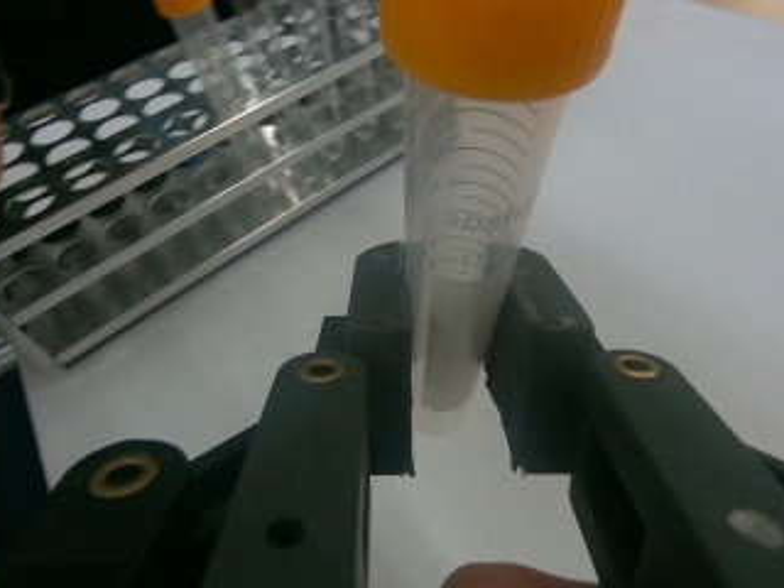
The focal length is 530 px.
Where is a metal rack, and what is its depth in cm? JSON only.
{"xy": [224, 180], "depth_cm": 25.3}
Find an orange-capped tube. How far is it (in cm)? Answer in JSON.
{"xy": [491, 50], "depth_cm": 4.3}
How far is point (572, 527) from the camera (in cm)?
17.6
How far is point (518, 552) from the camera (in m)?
0.173
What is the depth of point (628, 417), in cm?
6.5
